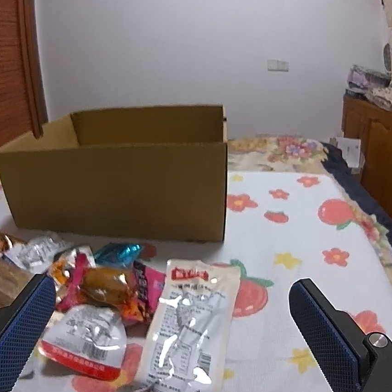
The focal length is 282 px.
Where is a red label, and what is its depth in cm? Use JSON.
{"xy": [190, 274], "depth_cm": 27.2}
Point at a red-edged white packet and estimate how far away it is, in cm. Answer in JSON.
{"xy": [87, 333], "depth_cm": 19.7}
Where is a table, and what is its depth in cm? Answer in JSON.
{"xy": [295, 250], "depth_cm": 30.1}
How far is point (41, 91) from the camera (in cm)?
209.2
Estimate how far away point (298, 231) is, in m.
0.332
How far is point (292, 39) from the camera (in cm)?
176.5
